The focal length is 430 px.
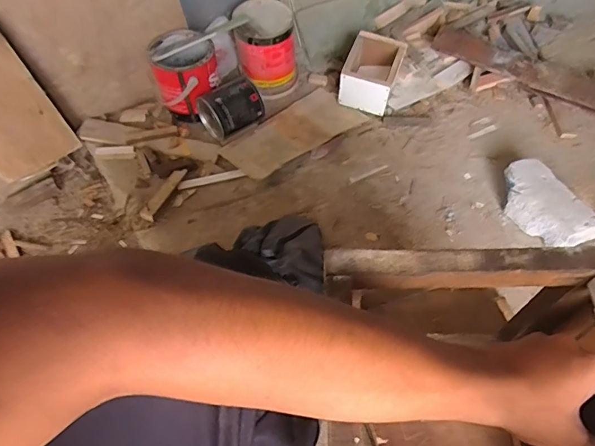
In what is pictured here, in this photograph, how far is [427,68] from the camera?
1.183 metres

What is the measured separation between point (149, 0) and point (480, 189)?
870mm

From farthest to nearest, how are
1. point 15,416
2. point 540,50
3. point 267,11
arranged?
point 540,50 > point 267,11 > point 15,416

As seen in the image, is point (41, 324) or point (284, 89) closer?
point (41, 324)

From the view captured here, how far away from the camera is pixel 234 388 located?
20.7cm

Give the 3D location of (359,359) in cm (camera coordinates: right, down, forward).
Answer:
(3.4, 7.5, 23.4)

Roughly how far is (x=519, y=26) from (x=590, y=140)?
1.520ft

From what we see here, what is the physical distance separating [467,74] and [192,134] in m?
0.749

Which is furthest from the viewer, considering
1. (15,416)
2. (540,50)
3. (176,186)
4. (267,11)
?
(540,50)

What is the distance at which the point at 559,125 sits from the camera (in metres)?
1.058

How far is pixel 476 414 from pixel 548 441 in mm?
69

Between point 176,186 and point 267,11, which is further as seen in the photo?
point 267,11

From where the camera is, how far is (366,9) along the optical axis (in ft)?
4.068

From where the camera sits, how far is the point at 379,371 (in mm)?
238

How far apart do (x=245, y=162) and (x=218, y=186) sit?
0.087 meters

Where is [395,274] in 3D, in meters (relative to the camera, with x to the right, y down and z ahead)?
(0.075, 0.040, 0.328)

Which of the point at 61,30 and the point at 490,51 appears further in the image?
the point at 490,51

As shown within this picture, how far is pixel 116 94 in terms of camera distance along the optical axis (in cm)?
110.0

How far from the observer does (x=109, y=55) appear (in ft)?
3.430

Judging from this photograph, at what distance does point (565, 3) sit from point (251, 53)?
1.135 metres

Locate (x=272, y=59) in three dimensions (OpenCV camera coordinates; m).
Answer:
(-0.061, -0.413, 1.095)

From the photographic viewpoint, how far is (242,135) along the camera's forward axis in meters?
1.041

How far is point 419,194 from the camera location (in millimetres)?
958
